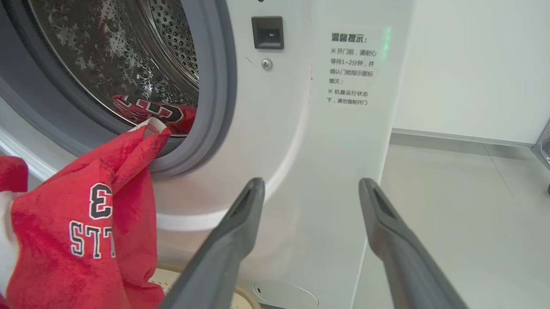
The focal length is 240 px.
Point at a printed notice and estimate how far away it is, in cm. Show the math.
Location: (353, 58)
Opposite edges: (349, 105), (353, 31)
Size in the image = √((353 − 349)² + (105 − 31)²) = 74 px
True size ≈ 4.6 cm
Depth = focal length × true size ÷ size in the image = 240 × 4.6 ÷ 74 = 14.9 cm
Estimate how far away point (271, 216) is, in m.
0.259
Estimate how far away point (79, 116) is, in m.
0.309
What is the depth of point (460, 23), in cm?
58.8
